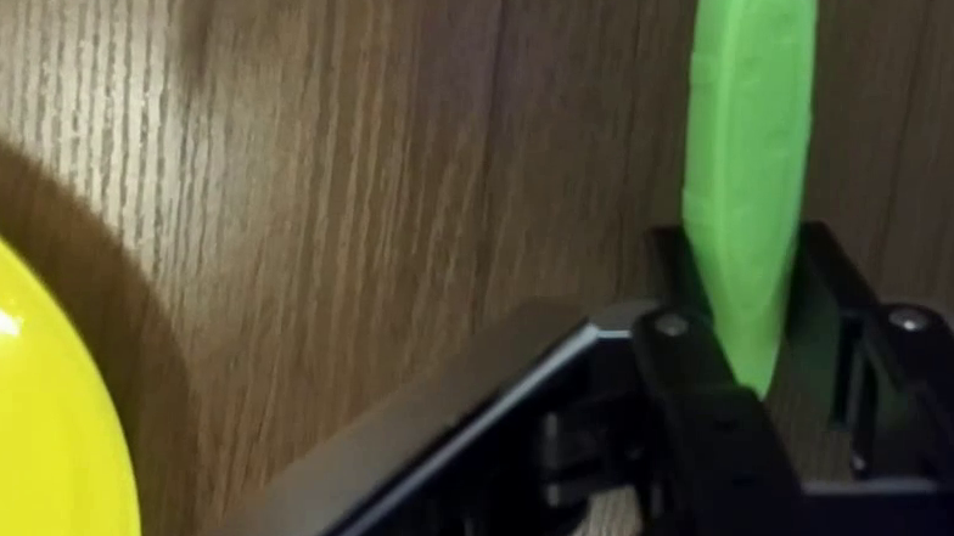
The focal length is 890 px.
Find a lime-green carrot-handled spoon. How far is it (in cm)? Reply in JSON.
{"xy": [752, 103], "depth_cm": 15.2}
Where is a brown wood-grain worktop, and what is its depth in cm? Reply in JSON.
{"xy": [400, 54], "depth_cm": 18.7}
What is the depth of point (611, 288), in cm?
20.4
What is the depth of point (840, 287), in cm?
14.3
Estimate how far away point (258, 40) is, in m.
0.182
